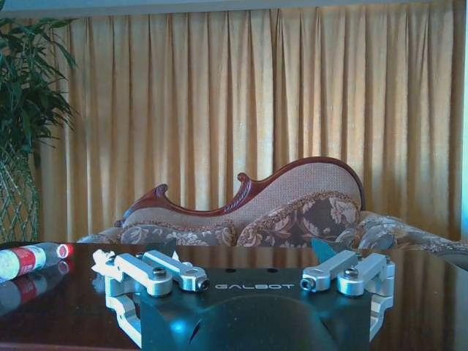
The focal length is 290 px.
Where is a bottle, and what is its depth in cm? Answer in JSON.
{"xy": [18, 261], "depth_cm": 56.1}
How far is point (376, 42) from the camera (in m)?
2.40
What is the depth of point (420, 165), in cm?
241.1
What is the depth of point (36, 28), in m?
1.90
